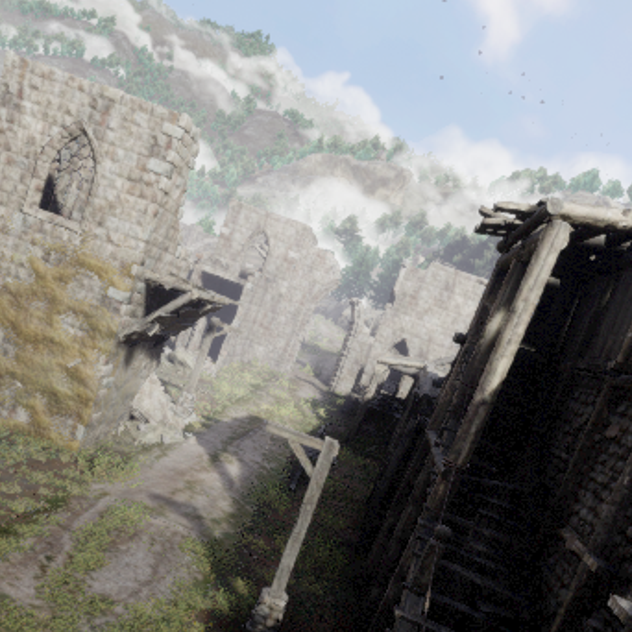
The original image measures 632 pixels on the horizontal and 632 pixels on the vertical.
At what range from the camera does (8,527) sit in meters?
13.3

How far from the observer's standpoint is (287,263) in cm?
4291

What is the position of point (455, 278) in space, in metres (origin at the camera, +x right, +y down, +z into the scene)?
(9.73, -2.43, 42.08)

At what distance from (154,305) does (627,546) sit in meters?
17.6

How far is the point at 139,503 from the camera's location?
54.4 ft

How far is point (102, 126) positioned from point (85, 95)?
109 cm

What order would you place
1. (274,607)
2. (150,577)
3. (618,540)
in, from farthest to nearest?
(150,577), (274,607), (618,540)

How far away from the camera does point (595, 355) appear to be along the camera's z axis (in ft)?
41.7

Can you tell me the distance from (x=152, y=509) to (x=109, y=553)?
2.98 m

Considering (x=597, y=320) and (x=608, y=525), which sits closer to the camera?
(x=608, y=525)

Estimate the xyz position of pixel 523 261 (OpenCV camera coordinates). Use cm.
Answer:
(458, -113, 1335)

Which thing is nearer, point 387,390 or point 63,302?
point 63,302

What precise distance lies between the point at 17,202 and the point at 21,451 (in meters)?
7.91

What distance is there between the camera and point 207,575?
14.2 metres

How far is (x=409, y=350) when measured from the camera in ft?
138

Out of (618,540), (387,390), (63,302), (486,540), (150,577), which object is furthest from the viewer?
(387,390)

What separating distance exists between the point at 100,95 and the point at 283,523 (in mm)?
14804

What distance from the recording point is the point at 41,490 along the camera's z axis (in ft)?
51.1

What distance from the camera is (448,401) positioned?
52.1 ft

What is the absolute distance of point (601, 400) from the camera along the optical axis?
1106cm

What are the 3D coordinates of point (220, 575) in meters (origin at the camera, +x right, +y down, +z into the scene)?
(-2.45, 6.69, 14.50)

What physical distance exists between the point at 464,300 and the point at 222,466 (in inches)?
1001
